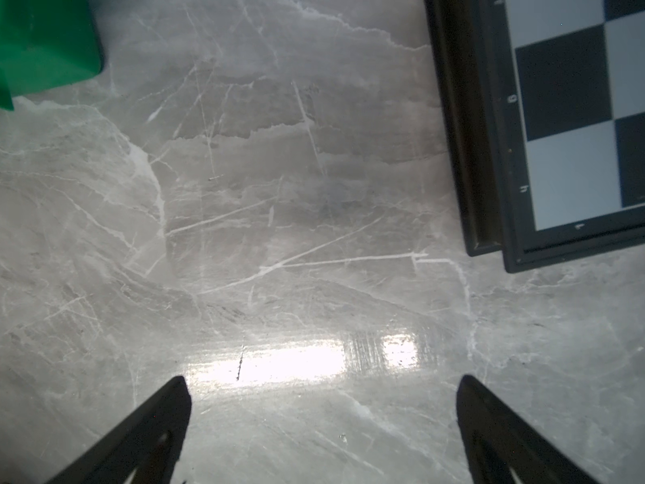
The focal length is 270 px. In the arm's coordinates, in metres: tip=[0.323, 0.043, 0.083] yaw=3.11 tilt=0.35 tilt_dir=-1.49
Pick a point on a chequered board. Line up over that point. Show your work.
Chequered board: at (616, 63)
Spot straight below the gripper: (329, 311)
Gap right in the image ≈ 0.116 m
Gap up in the image ≈ 0.114 m
Image right, in the arm's axes = (cos(yaw), sin(yaw)) = (cos(3.11), sin(3.11)) = (-1.000, 0.032)
Image up, in the arm's axes = (-sin(yaw), cos(yaw)) = (-0.032, -1.000)
Move = gap right × image right + gap up × image up = 0.116 × (-1.000, 0.032) + 0.114 × (-0.032, -1.000) = (-0.120, -0.110) m
New position = tip + move = (0.323, 0.043) + (-0.120, -0.110) = (0.203, -0.067) m
Length of the move = √((-0.120)² + (-0.110)²) = 0.163 m
Already lined up (within 0.02 m)? 0.163 ≥ 0.02, so no
